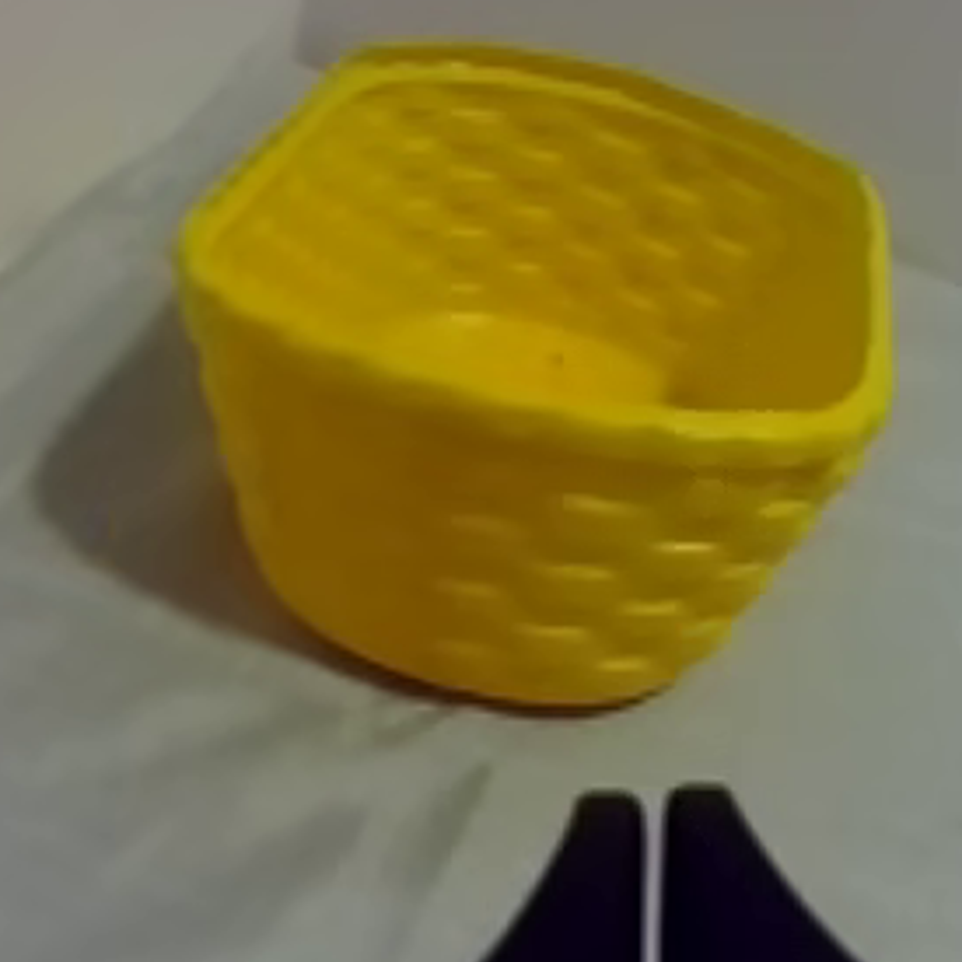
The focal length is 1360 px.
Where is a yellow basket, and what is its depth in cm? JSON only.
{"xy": [533, 271], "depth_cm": 52.3}
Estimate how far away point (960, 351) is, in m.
0.62
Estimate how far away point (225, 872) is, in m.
0.32
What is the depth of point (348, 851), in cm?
33.8
